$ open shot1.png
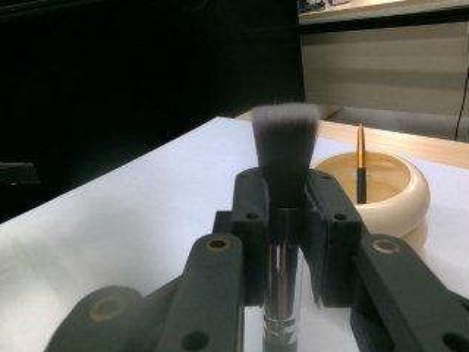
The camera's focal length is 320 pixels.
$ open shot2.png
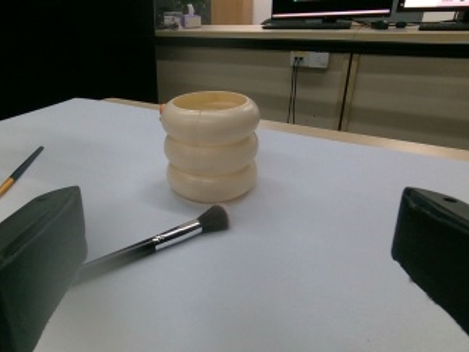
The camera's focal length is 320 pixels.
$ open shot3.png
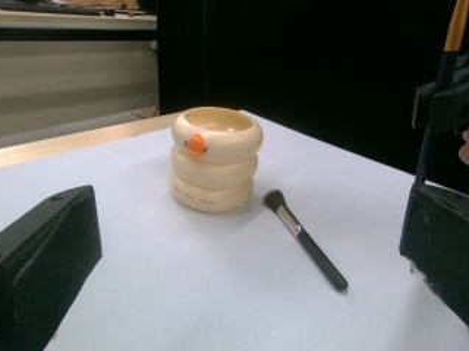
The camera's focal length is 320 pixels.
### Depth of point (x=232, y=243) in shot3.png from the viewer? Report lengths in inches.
12.8

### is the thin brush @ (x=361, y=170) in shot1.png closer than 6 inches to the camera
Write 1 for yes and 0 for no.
0

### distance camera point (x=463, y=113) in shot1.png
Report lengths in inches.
52.0

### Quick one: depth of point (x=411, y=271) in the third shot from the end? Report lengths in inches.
2.3

